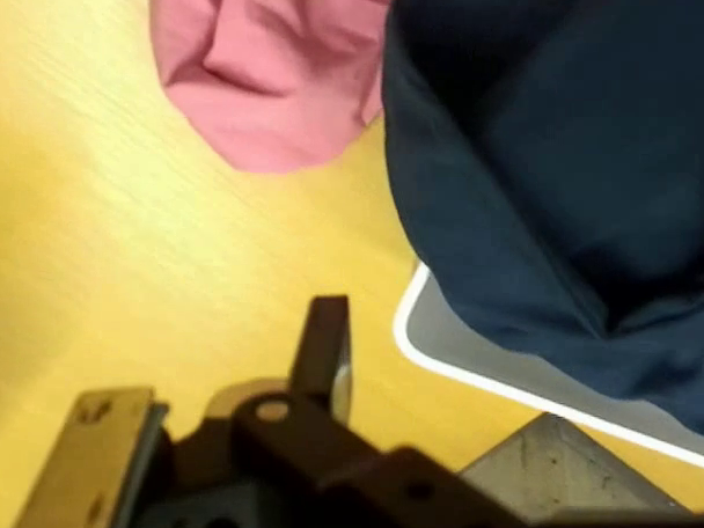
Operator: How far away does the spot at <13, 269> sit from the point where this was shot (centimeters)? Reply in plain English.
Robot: That's 64.4 cm.
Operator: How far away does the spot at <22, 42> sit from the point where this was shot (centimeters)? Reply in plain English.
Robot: That's 53.9 cm.
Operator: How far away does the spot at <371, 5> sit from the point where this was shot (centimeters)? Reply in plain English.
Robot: That's 45.8 cm.
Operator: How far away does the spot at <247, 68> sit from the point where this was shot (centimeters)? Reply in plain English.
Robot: That's 47.0 cm.
